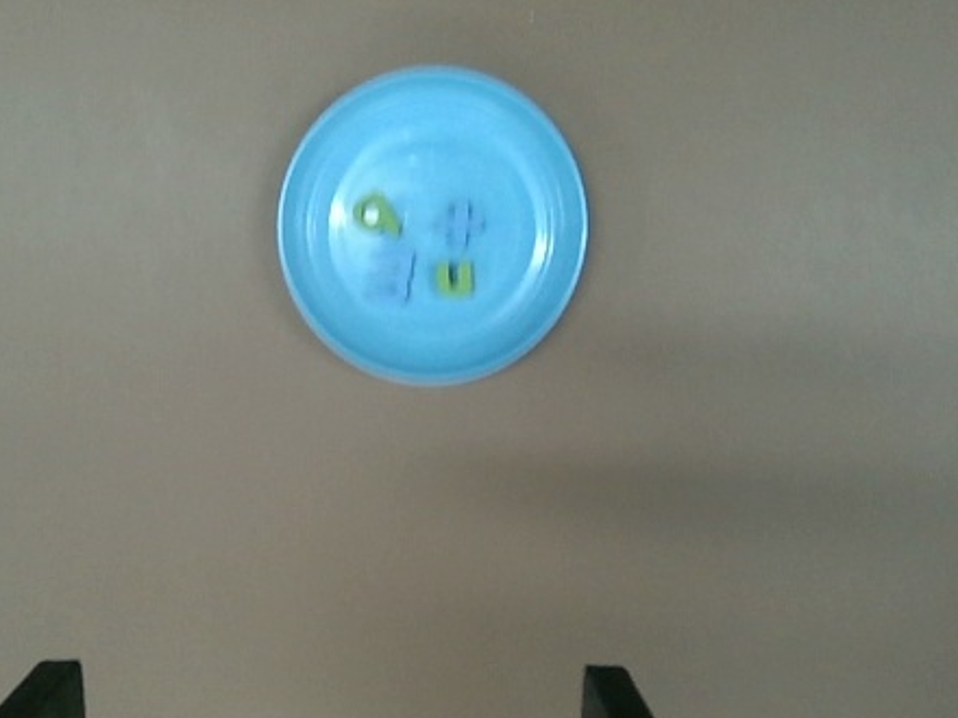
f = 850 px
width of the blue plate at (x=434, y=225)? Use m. 0.200
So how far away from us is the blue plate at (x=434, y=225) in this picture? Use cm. 56.1
